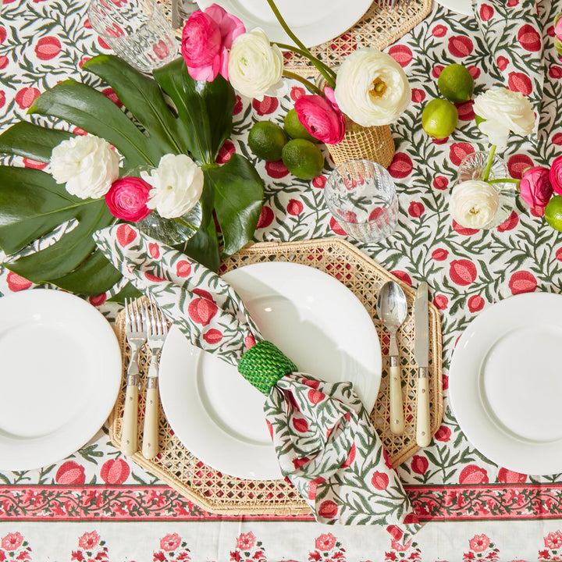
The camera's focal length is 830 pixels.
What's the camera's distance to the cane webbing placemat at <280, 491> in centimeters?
103.8
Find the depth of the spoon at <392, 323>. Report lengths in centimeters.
105.4
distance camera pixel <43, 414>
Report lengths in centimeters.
107.8
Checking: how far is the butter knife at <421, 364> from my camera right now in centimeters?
103.4
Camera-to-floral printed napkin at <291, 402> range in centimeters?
101.0
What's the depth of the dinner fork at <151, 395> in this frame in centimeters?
105.8
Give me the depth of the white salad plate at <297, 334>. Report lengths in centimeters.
107.2
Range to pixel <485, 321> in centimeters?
102.5
